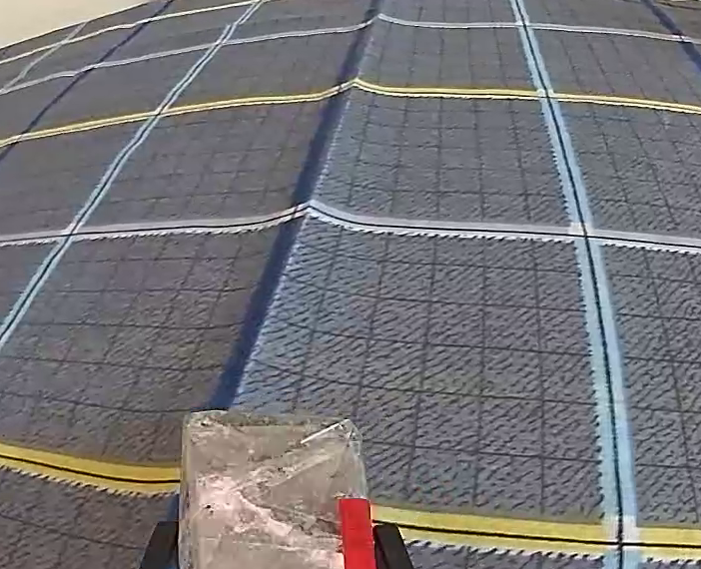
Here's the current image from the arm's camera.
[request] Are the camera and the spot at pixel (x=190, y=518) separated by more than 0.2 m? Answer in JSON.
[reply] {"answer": false}
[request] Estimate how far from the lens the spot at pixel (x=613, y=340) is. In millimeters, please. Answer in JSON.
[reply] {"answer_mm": 165}
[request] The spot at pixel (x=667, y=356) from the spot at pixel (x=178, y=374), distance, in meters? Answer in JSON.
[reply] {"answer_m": 0.14}
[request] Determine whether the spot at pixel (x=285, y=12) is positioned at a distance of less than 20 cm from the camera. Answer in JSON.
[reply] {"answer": false}
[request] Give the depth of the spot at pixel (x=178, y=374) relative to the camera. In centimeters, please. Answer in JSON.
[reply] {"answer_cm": 18}
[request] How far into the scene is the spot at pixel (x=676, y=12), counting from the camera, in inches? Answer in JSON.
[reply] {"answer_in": 15}
